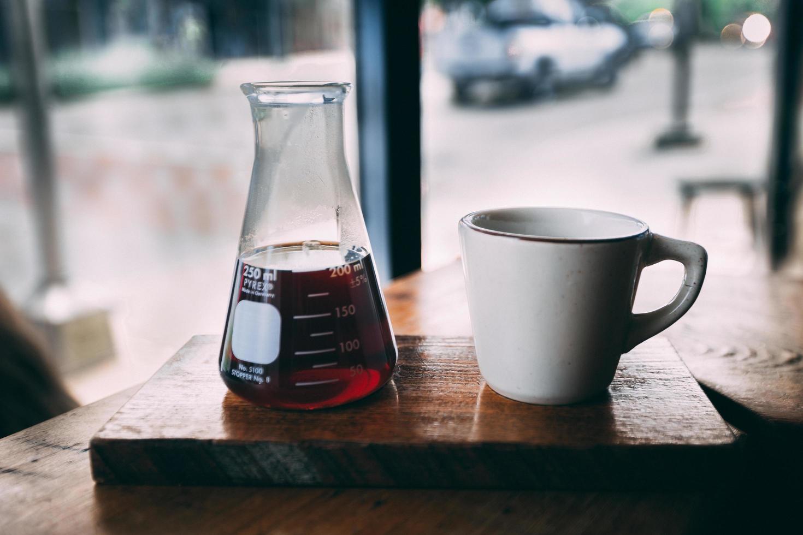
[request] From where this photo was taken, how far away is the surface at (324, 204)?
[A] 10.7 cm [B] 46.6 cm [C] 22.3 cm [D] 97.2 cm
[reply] B
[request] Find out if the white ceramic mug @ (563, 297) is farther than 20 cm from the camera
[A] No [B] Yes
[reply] B
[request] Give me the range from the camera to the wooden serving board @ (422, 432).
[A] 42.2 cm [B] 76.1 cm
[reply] A
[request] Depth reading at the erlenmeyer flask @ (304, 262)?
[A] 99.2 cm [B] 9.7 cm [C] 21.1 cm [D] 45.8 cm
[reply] D
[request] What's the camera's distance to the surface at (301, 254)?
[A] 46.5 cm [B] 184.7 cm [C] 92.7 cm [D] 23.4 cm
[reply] A
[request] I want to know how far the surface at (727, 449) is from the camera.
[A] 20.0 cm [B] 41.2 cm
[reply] B
